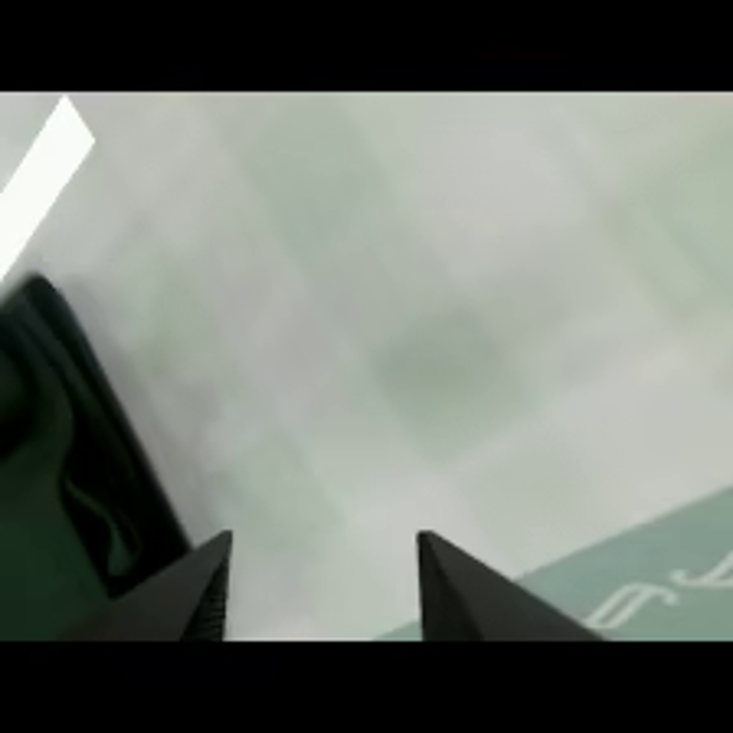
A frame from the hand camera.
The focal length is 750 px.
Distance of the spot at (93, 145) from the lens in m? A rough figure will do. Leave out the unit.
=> 0.30
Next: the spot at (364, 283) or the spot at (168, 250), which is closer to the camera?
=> spot at (364, 283)
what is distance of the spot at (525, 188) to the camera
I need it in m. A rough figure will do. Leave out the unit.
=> 0.22
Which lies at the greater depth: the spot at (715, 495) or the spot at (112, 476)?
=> spot at (112, 476)
